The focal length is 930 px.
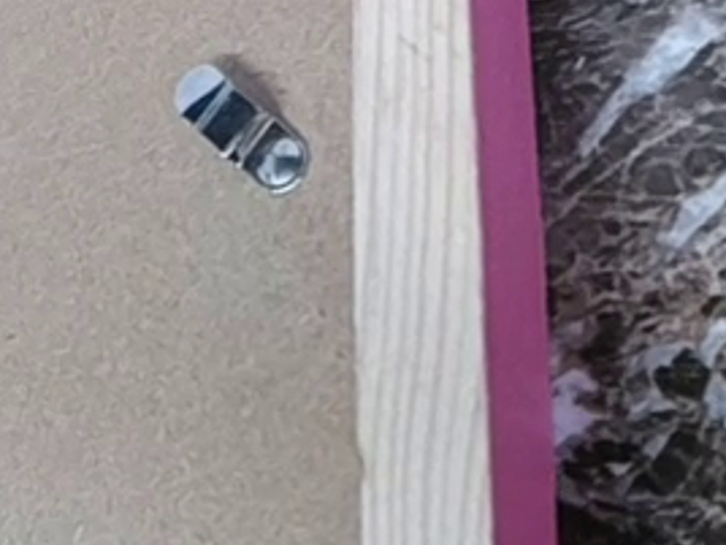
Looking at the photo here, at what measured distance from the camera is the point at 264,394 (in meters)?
0.116

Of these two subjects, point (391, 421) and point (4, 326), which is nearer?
point (391, 421)

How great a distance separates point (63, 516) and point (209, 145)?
58mm

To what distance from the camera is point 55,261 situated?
14.0 cm

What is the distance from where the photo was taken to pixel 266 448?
0.376 ft

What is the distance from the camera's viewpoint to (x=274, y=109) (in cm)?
12.4

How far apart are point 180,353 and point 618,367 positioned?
0.058 metres

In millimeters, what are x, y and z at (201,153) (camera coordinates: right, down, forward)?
(-23, -17, 129)

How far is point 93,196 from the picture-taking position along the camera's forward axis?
0.456ft

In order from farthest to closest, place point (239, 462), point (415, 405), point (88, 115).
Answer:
point (88, 115) → point (239, 462) → point (415, 405)

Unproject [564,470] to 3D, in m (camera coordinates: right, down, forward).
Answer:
(0.023, 0.022, 0.101)

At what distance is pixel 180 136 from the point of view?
0.132 m

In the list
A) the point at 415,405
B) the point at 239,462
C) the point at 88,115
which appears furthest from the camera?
the point at 88,115

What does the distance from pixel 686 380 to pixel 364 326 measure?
35mm

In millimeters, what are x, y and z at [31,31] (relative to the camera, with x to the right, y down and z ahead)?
(-59, -44, 156)

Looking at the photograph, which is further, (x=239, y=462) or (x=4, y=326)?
(x=4, y=326)

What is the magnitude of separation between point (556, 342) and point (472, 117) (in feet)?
0.093

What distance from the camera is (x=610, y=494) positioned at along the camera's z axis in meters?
0.098

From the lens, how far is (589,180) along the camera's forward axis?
0.107m

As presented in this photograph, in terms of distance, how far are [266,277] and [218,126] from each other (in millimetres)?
22

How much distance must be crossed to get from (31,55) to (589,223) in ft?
0.338

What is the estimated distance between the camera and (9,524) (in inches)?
5.36

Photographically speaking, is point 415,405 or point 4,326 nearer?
point 415,405
